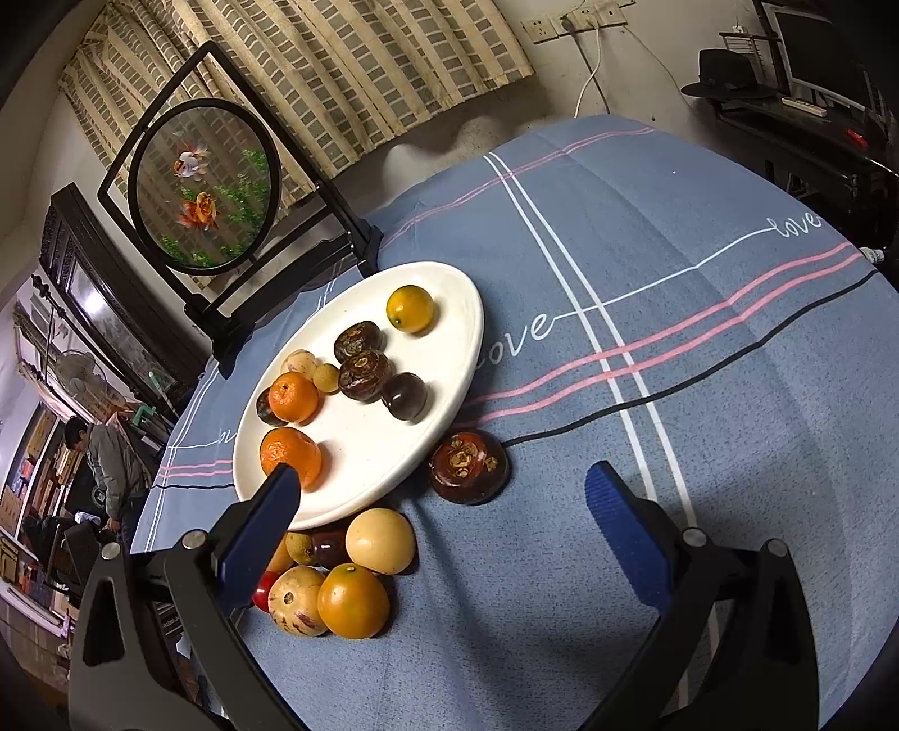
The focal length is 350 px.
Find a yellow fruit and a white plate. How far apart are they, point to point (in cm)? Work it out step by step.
Yellow fruit: pixel (410, 305), depth ≈ 26.3 cm
White plate: pixel (372, 450), depth ≈ 22.5 cm
Difference in the image plane ≈ 10.6 cm
Depth difference = 26.3 − 22.5 = 3.8 cm
Total distance = √(difference in the image plane² + depth difference²) = √(10.6² + 3.8²) = 11.3 cm
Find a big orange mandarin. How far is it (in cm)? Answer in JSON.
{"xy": [285, 445], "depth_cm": 21.2}
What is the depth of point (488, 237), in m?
0.317
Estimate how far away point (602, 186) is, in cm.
27.3
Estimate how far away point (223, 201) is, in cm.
40.1
